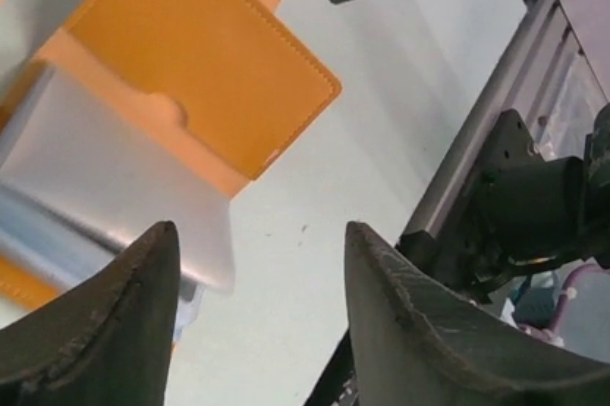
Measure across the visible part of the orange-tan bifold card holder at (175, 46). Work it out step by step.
Actual span ≈ 10.1 cm
Edge pixels: (60, 28), (239, 188)
Apparent span = √((239 - 60)² + (188 - 28)²) = 240 px
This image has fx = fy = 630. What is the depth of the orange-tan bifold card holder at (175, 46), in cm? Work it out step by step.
Distance = focal length · actual span / apparent span = 630 · 10.1 / 240 = 26.5 cm
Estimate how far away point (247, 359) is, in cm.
27.8
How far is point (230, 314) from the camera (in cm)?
27.7
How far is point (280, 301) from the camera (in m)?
0.299
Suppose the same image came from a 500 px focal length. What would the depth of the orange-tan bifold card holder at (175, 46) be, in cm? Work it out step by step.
Distance = focal length · actual span / apparent span = 500 · 10.1 / 240 = 21.0 cm
